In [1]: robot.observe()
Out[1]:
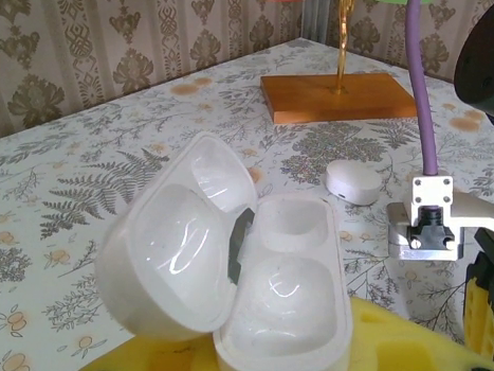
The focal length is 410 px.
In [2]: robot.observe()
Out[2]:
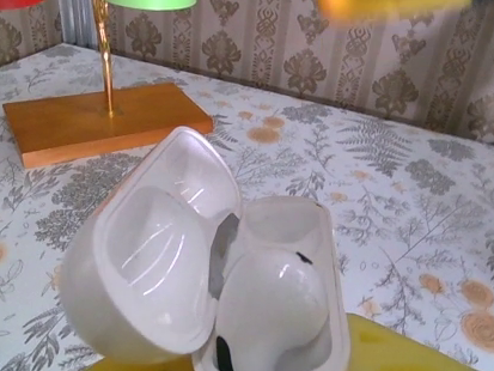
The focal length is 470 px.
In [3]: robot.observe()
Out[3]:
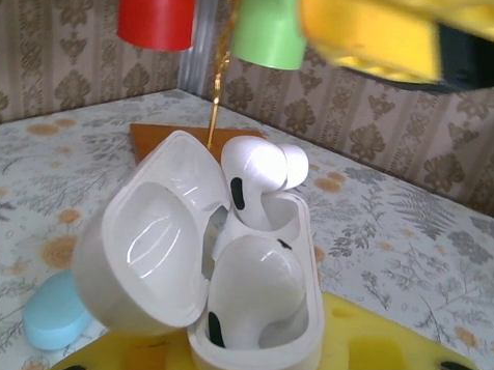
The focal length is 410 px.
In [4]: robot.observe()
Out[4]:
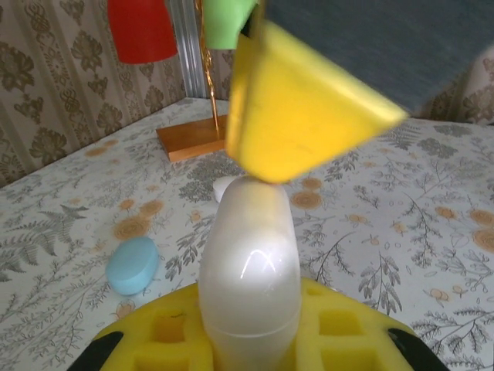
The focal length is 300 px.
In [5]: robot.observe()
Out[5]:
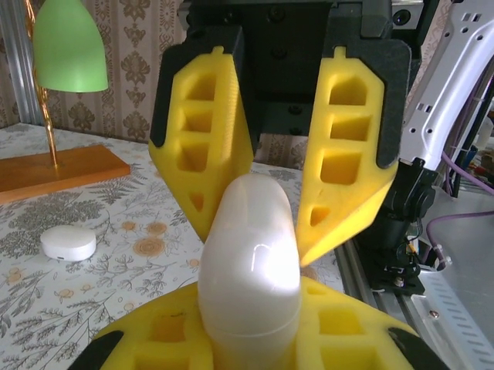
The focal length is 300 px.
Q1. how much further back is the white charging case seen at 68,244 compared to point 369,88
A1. about 0.252 m

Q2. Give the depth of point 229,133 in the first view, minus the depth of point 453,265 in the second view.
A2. 0.112 m

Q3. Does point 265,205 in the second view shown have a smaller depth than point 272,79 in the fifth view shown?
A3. yes

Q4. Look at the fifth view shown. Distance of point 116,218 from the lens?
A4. about 0.437 m

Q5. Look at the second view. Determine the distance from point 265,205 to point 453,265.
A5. about 0.367 m

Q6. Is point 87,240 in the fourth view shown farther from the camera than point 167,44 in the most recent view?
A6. no

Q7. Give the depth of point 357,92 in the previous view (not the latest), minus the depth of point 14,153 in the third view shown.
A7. -0.431 m

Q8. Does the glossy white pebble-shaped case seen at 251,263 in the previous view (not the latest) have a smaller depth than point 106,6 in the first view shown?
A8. yes

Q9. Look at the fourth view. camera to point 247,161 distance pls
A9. about 0.079 m

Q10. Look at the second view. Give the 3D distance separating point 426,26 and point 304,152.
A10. about 0.263 m

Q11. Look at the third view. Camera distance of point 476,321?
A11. about 0.399 m

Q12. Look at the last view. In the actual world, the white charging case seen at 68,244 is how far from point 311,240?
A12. about 0.343 m

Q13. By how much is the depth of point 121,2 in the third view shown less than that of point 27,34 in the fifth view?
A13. 0.256 m

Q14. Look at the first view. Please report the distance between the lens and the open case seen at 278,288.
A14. about 0.068 m

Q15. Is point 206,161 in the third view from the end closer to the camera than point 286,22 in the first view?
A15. yes

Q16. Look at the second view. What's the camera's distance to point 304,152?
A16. about 0.554 m

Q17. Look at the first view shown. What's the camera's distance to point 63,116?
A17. about 0.557 m

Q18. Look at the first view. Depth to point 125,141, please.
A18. about 0.510 m

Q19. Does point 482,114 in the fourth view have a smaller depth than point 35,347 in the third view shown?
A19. no

